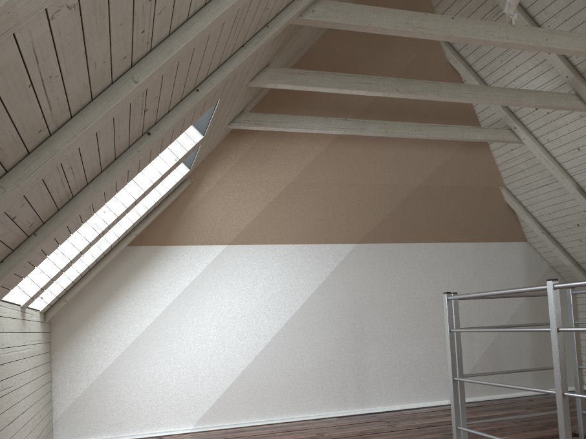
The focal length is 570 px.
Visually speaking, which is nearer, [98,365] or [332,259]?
[98,365]

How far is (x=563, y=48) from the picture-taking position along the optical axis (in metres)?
2.66

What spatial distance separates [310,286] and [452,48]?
189 centimetres

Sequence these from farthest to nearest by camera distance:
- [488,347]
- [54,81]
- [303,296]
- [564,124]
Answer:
[488,347] > [303,296] > [564,124] > [54,81]

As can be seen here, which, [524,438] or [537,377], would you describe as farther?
[537,377]

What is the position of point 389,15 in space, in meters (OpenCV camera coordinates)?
(0.39, -0.82, 2.41)

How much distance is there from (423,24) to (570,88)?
152 cm

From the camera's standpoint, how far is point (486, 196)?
452 centimetres

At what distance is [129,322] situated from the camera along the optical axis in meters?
3.81

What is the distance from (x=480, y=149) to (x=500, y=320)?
143 centimetres

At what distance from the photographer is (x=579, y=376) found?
10.1 ft

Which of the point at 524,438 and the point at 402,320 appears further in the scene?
the point at 402,320

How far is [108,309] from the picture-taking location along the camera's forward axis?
3794 millimetres

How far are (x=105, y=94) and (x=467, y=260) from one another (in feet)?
12.6

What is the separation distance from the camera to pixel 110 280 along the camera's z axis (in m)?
3.83

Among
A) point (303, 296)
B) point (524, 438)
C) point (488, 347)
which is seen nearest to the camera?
point (524, 438)

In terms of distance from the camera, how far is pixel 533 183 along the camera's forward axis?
14.1ft

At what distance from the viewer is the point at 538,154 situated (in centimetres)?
398

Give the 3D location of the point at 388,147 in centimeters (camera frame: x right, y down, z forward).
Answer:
(68, -50, 411)

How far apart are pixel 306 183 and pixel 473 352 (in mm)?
1965

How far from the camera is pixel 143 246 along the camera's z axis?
3.94m

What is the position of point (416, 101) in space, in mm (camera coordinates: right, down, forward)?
(847, -800, 4010)

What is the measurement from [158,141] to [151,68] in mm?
654
